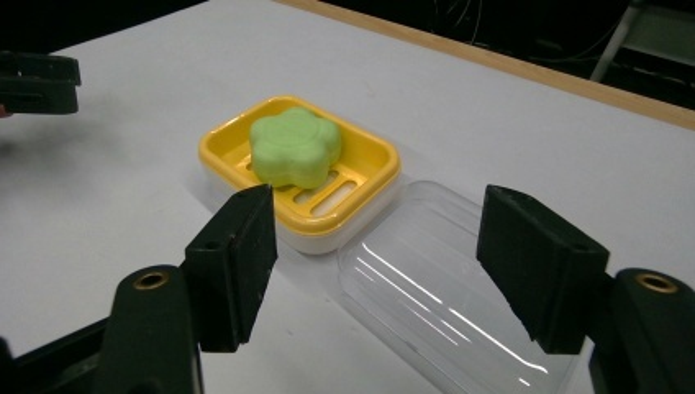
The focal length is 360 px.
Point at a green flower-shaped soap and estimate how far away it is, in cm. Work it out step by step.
Location: (295, 137)
Edge pixels: (251, 147), (340, 147)
Span in the image = 340 - 251 = 89 px
Physical span ≈ 6.0 cm
Distance from the camera = focal length × physical span / span in the image = 360 × 6.0 / 89 = 24.3 cm
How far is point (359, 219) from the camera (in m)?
0.22
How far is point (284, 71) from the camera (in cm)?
39.2
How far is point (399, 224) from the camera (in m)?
0.24
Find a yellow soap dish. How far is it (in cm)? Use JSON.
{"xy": [366, 189], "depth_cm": 21.8}
